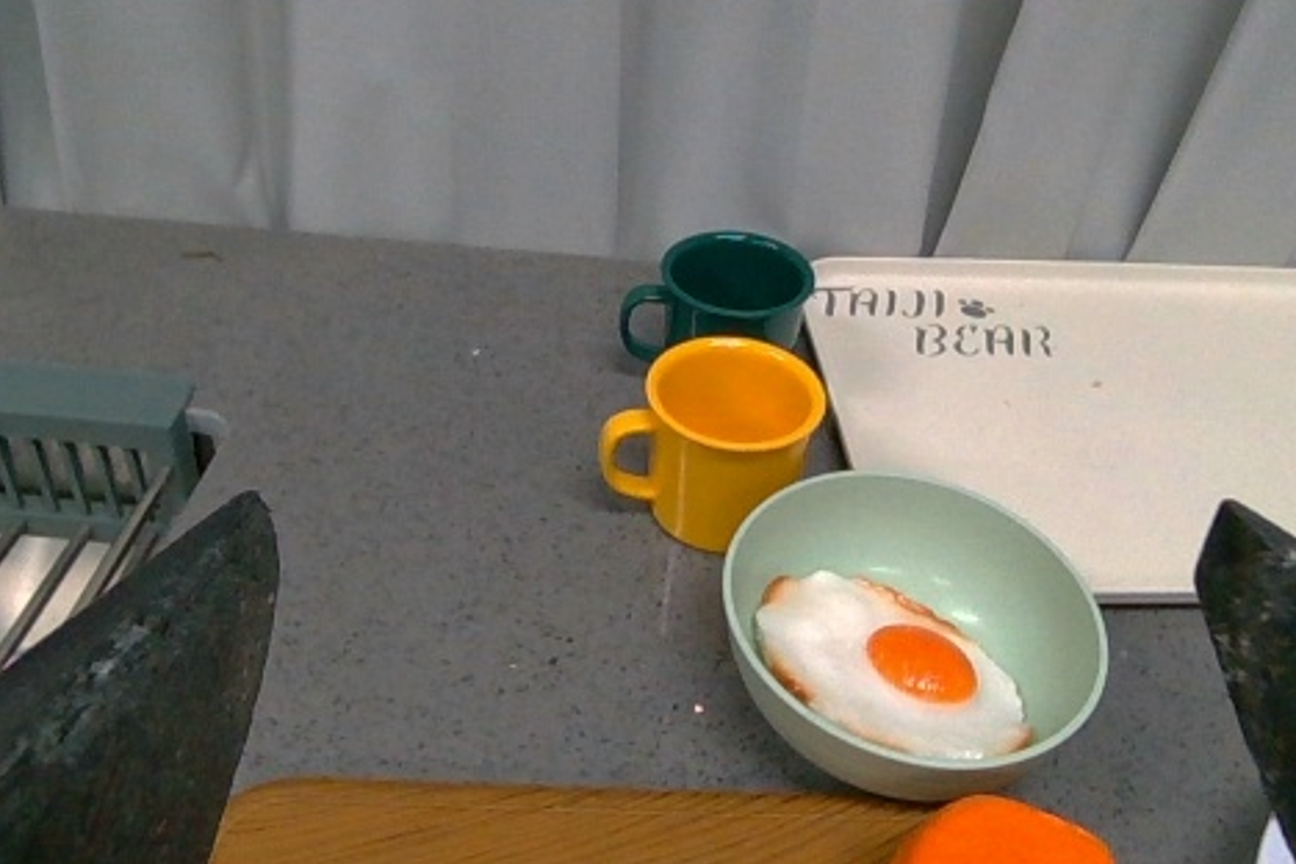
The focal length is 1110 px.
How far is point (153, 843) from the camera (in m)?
0.079
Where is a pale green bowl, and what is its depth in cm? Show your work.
Pixel: (956, 552)
Edge pixels: (773, 496), (1039, 762)
Span in the image = √((1039 - 773)² + (762 - 496)²) = 376 px
True span ≈ 13.4 cm
Depth = focal length × true span / span in the image = 1110 × 13.4 / 376 = 39.6 cm
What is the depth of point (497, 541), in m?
0.481
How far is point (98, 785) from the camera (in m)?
0.072
